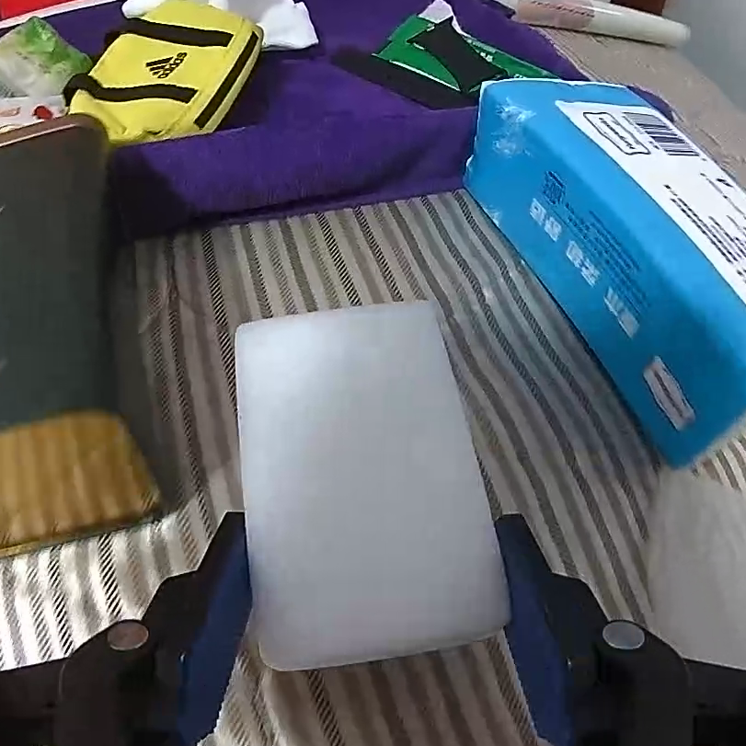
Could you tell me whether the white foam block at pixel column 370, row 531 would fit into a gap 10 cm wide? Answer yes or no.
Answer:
Yes.
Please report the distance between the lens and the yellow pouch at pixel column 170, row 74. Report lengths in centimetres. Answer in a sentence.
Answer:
Along the camera's viewing axis, the yellow pouch at pixel column 170, row 74 is 21.8 cm out.
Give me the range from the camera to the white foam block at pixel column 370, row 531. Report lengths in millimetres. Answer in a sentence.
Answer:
Looking through the camera, the white foam block at pixel column 370, row 531 is about 108 mm away.
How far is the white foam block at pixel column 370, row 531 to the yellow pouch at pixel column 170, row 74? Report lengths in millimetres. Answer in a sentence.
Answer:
The distance separating the white foam block at pixel column 370, row 531 and the yellow pouch at pixel column 170, row 74 is roughly 221 mm.
